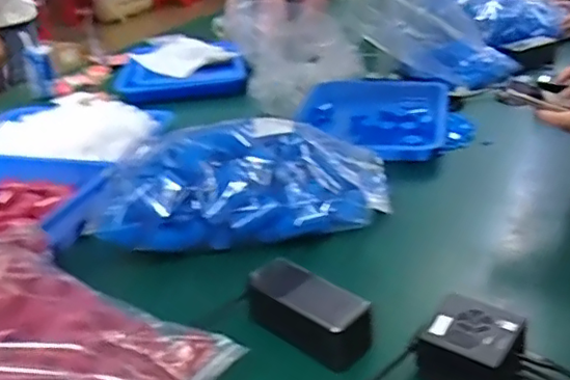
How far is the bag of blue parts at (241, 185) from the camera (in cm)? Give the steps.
Edge pixels: (95, 210), (386, 172)
Physical size ~ 36.8 cm
Size in pixels = sqrt((386 - 95)**2 + (210 - 172)**2) = 293 px
Focal length ~ 610 px
Depth = focal length * physical size / size in pixels = 610 * 36.8 / 293 = 76.6 cm
